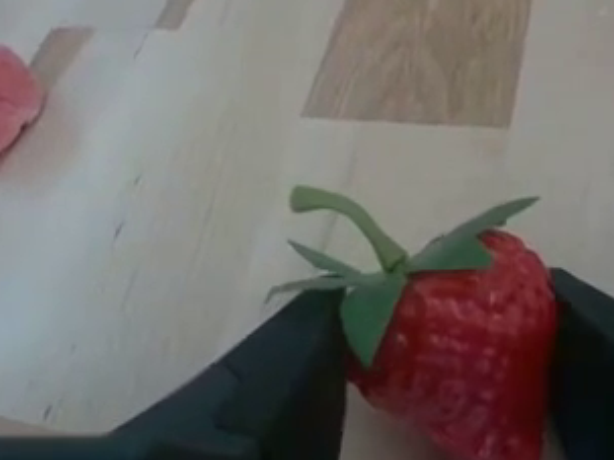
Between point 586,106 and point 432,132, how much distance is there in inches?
1.21

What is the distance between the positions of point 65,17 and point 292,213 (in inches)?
4.07

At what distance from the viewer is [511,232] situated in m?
0.116

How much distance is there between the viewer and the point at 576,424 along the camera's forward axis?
0.282ft

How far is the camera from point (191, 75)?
0.162 meters

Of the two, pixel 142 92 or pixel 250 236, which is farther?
pixel 142 92

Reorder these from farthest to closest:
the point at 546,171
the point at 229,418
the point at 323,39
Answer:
the point at 323,39 → the point at 546,171 → the point at 229,418

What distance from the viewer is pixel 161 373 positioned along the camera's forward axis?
128 millimetres

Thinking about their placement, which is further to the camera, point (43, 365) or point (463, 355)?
point (43, 365)

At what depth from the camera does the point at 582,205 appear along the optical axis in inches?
4.46

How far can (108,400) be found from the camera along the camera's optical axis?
12.9cm

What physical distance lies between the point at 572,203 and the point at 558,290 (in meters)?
0.027

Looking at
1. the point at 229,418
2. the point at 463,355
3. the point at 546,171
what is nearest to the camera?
the point at 229,418

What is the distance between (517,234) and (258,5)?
0.302ft

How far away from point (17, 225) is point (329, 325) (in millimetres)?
100

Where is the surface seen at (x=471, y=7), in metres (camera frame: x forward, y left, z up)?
(0.142, -0.037, 0.050)

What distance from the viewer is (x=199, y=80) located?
16.1 centimetres

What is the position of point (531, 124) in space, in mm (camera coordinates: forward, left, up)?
(124, -44, 21)

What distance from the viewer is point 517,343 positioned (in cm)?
8.6

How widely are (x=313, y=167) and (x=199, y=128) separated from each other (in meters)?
0.032

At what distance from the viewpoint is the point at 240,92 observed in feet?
0.505

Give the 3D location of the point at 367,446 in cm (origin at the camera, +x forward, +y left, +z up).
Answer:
(10.8, -1.0, -3.5)

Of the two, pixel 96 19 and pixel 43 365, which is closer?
pixel 43 365
